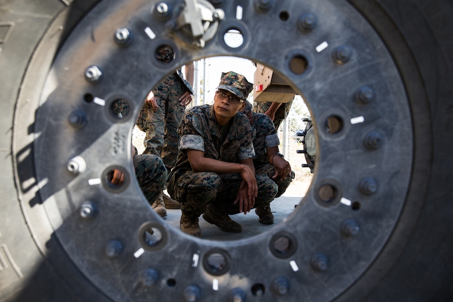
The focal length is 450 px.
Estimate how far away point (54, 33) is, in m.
1.29
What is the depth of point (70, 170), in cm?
129.7
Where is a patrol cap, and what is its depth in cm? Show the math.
Pixel: (235, 84)
Endpoints: (220, 77), (250, 91)
Span in pixels = √((250 − 220)² + (91 − 77)²) = 33 px
Physical span ≈ 17.1 cm
Depth = focal length × physical span / span in pixels = 450 × 17.1 / 33 = 233.2 cm
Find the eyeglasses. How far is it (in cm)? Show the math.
Pixel: (229, 97)
Endpoints: (216, 92), (243, 102)
Span in pixels = √((243 − 216)² + (102 − 92)²) = 29 px
Physical span ≈ 14.8 cm
Depth = focal length × physical span / span in pixels = 450 × 14.8 / 29 = 229.7 cm
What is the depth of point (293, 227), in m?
1.33
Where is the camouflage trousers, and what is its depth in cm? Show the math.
Pixel: (215, 192)
Endpoints: (169, 193), (276, 190)
Span in pixels = √((276 − 169)² + (193 − 190)²) = 107 px
Physical span ≈ 53.9 cm
Depth = focal length × physical span / span in pixels = 450 × 53.9 / 107 = 226.7 cm
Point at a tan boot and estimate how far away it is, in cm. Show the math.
Pixel: (221, 220)
Endpoints: (205, 210), (241, 231)
Span in pixels = √((241 − 205)² + (231 − 210)²) = 42 px
Physical span ≈ 22.3 cm
Depth = focal length × physical span / span in pixels = 450 × 22.3 / 42 = 238.9 cm
